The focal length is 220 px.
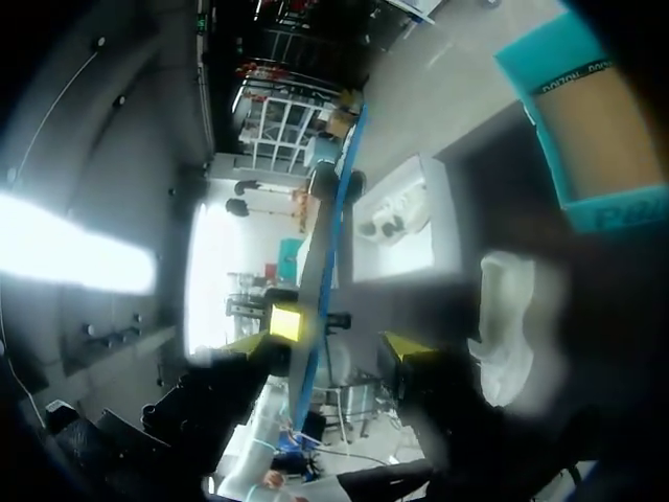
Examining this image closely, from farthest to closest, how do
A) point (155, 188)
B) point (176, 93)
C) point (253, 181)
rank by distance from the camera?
1. point (253, 181)
2. point (155, 188)
3. point (176, 93)

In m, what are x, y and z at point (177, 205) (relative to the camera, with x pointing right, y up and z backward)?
(-3.276, 1.016, -3.924)

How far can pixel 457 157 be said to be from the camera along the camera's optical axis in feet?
1.49

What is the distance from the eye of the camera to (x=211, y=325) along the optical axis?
12.717ft

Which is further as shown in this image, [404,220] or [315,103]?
[315,103]

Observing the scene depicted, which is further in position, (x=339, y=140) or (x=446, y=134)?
(x=339, y=140)

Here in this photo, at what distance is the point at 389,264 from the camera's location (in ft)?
2.37

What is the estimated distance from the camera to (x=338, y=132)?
9.546ft

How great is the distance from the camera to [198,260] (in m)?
4.00

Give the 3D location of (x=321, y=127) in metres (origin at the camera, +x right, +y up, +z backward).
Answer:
(-0.114, 2.251, -3.525)

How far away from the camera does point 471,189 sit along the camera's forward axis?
16.45 inches

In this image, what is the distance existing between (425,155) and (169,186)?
477.0cm

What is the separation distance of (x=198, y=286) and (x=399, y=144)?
14.070ft

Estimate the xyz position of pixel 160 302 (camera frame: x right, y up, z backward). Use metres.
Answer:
(-3.556, -1.074, -3.621)

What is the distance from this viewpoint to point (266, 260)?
4.39 metres

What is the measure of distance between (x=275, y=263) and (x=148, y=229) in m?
2.70

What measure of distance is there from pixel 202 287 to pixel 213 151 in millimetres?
3061

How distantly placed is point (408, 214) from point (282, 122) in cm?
341.0

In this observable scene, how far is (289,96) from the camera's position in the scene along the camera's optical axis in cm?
256.1

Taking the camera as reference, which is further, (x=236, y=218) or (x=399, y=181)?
(x=236, y=218)

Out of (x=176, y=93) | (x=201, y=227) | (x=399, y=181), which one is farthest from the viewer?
(x=201, y=227)

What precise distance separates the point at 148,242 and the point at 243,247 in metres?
2.00

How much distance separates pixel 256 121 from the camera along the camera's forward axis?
11.420 feet
